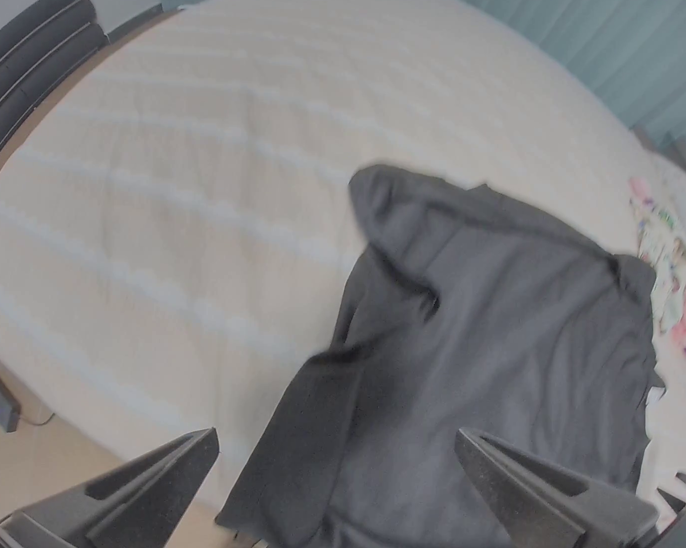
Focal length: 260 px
* **the spot at column 470, row 466 observed depth:** 71 mm
* **sensor-to-spot at column 283, row 167 distance:** 220 mm
* **the spot at column 365, row 467 z-depth:** 151 mm
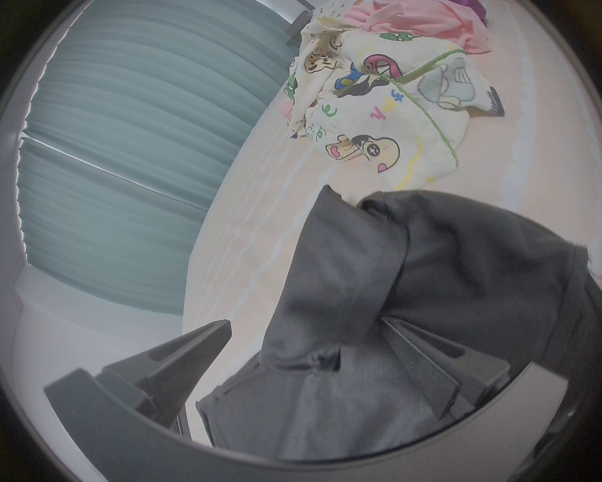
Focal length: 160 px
* **the spot at column 234, row 208 observed depth:** 435 mm
* **sensor-to-spot at column 214, row 163 distance:** 1137 mm
* **the spot at column 364, row 116 z-depth:** 101 mm
